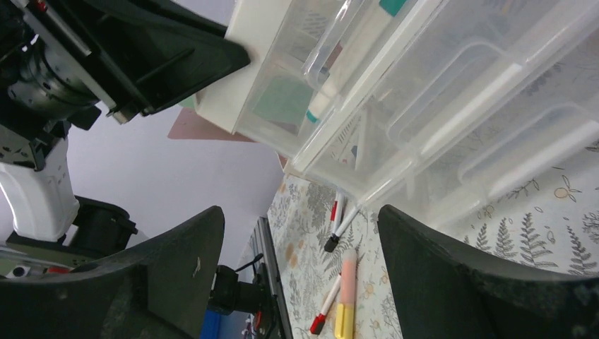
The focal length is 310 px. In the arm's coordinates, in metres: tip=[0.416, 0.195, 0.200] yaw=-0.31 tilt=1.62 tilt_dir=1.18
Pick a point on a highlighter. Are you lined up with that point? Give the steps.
Highlighter: pixel (346, 307)
Where the gripper would land if lowered straight down: (547, 291)
Offset right in the picture ~ -0.223 m
Offset up in the picture ~ 0.064 m (measured in the arm's xy plane; from this camera angle, the point appears below the landing spot)
Picture right, in the arm's axes = (cos(yaw), sin(yaw)) = (cos(-0.31), sin(-0.31)) = (0.952, -0.305)
Picture up, in the arm's axes = (-sin(yaw), cos(yaw)) = (0.305, 0.952)
Move = offset right * picture right + offset up * picture up = -0.223 * (0.952, -0.305) + 0.064 * (0.305, 0.952) = (-0.193, 0.129) m
Target = tip + move = (0.416, 0.195) + (-0.193, 0.129) = (0.223, 0.324) m
Length of the move = sqrt((-0.193)**2 + 0.129**2) = 0.232 m
Lined up (within 0.02 m)? 0.232 >= 0.02, so no
